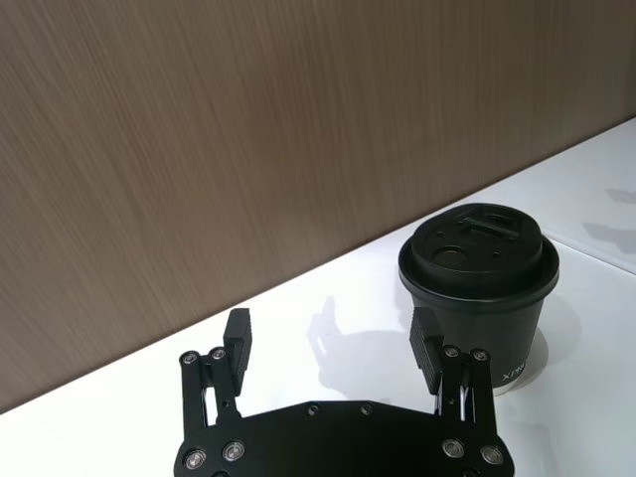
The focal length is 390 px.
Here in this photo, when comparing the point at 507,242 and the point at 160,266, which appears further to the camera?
the point at 160,266

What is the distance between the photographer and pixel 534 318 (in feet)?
0.732

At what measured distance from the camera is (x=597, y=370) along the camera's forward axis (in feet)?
0.819

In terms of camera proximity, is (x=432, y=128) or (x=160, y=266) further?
(x=432, y=128)

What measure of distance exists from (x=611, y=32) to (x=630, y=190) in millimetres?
233

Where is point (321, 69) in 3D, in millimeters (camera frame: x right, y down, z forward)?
(4, -155, 352)

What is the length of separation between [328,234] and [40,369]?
0.969ft

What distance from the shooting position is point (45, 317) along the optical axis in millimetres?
325

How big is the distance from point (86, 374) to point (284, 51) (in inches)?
13.56

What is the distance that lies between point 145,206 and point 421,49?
0.999ft

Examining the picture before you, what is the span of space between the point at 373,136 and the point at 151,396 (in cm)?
31.8

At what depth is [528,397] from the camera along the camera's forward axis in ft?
0.796

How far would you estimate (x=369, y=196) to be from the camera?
0.432 m

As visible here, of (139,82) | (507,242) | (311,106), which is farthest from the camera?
(311,106)

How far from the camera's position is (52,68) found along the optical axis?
0.866 feet

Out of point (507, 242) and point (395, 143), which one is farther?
point (395, 143)

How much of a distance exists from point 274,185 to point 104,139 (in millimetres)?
147

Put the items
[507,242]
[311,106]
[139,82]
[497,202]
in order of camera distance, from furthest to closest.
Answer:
1. [497,202]
2. [311,106]
3. [139,82]
4. [507,242]

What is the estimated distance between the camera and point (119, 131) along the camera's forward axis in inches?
11.73

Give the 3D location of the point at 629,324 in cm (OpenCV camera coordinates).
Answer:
(22.3, 6.0, 27.6)

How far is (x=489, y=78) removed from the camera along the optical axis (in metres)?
0.444

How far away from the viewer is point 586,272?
0.328m

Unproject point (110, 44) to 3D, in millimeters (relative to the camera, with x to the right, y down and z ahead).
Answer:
(-146, -139, 274)
